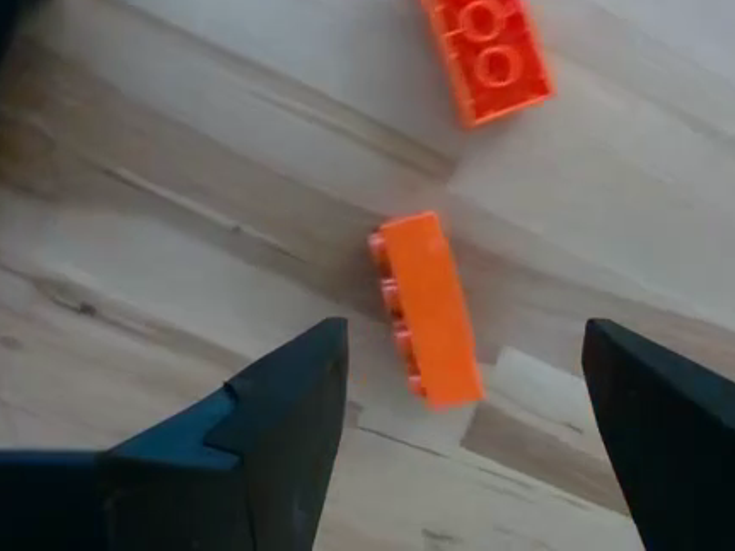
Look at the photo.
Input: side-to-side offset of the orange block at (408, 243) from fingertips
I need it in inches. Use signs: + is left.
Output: 0.6
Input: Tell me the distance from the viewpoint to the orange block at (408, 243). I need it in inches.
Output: 6.9
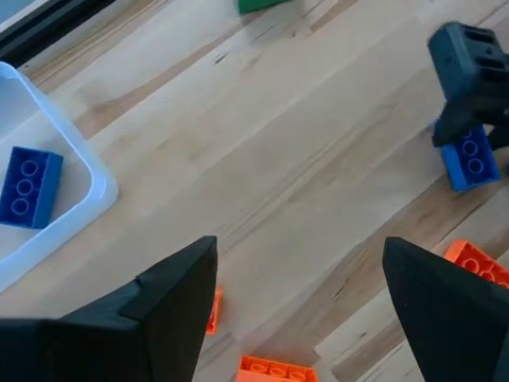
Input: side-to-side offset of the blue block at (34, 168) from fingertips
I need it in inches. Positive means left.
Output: 8.3
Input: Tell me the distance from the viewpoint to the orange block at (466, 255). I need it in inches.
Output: 11.2
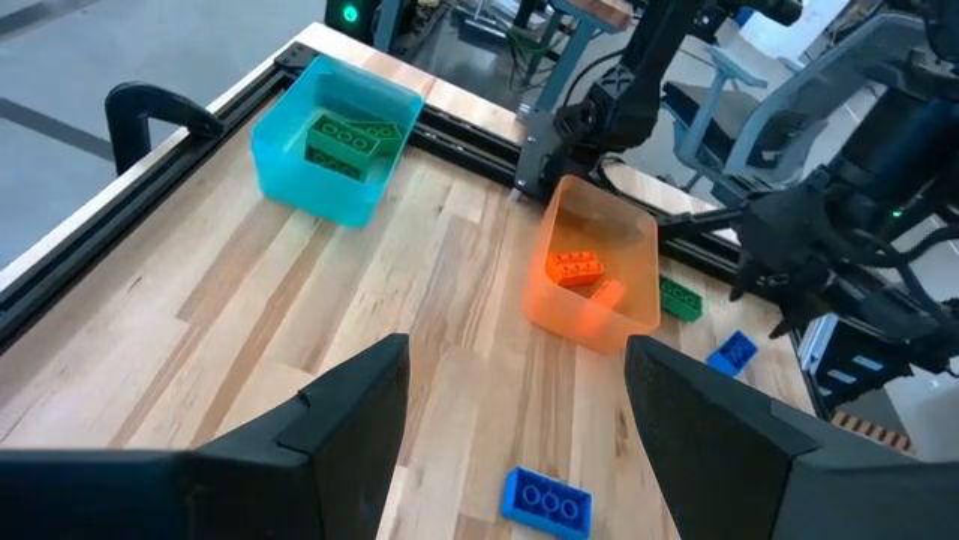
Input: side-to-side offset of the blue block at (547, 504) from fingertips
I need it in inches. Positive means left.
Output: -1.5
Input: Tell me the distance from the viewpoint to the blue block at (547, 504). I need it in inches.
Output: 14.2
